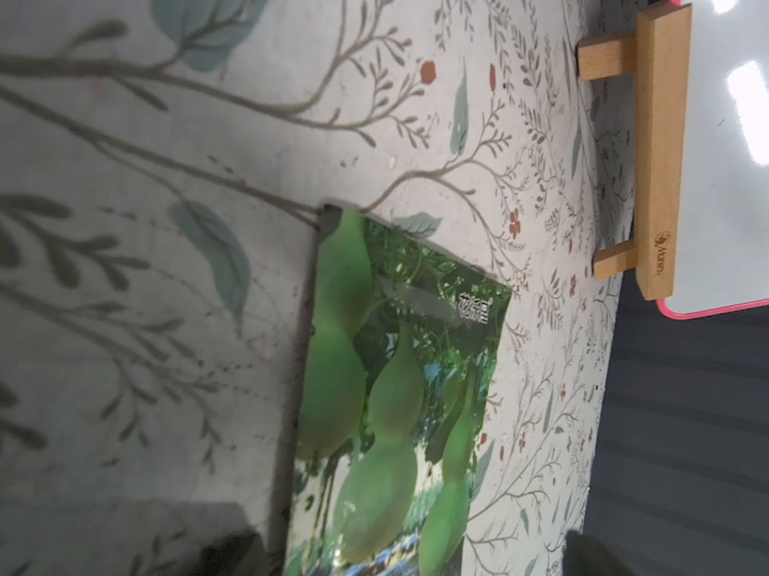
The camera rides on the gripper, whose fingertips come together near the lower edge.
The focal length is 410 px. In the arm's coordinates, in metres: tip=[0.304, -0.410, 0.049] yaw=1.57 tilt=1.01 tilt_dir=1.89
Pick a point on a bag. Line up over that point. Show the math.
Bag: at (393, 402)
Where the gripper would land: (315, 509)
Error right in the picture: about 0.033 m
Error up in the picture: about 0.018 m
Picture right, in the arm's axes = (cos(yaw), sin(yaw)) = (cos(1.57), sin(1.57)) = (0.001, 1.000)
Picture up, in the arm's axes = (-sin(yaw), cos(yaw)) = (-1.000, 0.001)
Move = error right * picture right + error up * picture up = 0.033 * (0.001, 1.000) + 0.018 * (-1.000, 0.001) = (-0.018, 0.033) m
Target = tip + move = (0.304, -0.410) + (-0.018, 0.033) = (0.286, -0.377) m
Length of the move = sqrt((-0.018)^2 + 0.033^2) = 0.038 m
Lined up to begin with (within 0.02 m)? 0.038 >= 0.02, so no
